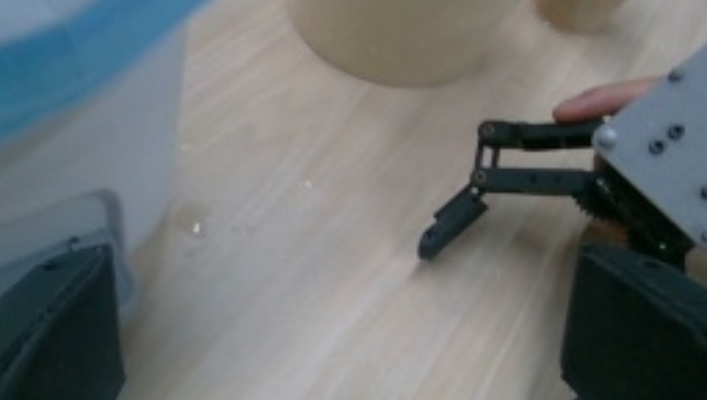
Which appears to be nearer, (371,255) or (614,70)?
(371,255)

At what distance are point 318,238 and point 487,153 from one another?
4.64 inches

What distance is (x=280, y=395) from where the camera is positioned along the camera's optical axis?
9.84 inches

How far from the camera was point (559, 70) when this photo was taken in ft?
1.420

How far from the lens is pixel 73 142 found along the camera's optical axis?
168 millimetres

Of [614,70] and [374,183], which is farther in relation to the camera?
[614,70]

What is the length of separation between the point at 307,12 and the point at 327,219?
137 mm

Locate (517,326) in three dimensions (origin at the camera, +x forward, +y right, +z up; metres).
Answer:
(0.302, 0.080, -0.063)

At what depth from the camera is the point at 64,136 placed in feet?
0.537

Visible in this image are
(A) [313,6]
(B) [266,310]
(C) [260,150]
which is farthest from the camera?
(A) [313,6]

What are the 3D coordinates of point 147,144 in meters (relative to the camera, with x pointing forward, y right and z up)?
(0.209, -0.074, 0.020)

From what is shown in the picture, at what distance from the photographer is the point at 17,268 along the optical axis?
21.5 cm

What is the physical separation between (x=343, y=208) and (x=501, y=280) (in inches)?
3.49

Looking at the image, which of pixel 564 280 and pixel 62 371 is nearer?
pixel 62 371

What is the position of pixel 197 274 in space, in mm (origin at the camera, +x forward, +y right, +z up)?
(271, -73, -35)

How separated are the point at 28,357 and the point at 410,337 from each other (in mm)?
232

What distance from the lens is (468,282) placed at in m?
0.309

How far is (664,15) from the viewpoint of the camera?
0.511 m

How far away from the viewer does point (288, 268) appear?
28.6cm

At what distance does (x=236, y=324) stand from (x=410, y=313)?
8.4cm

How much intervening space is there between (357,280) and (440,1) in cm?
15.4

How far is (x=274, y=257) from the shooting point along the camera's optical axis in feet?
0.943

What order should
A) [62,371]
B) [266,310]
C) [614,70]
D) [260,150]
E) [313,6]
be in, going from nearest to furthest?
[62,371] → [266,310] → [260,150] → [313,6] → [614,70]
